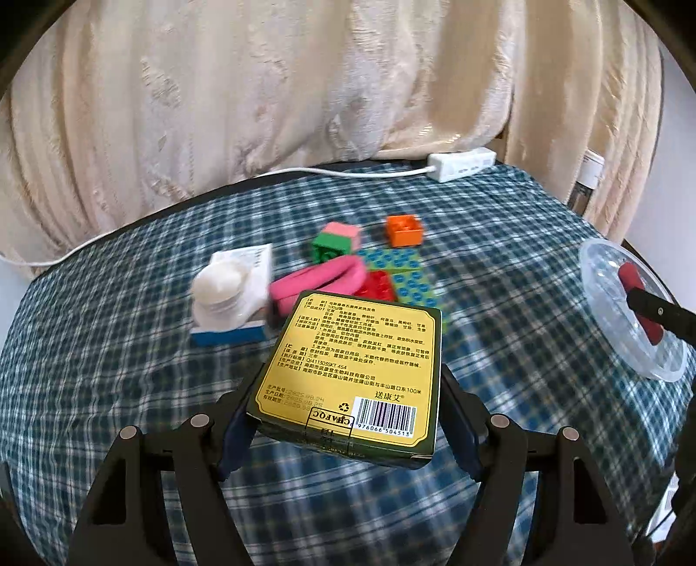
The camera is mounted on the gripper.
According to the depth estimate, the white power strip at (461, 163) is 39.6 cm from the camera.
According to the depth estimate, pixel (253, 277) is 22.3 cm from the camera.
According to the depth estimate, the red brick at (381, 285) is 21.3 cm from the camera.
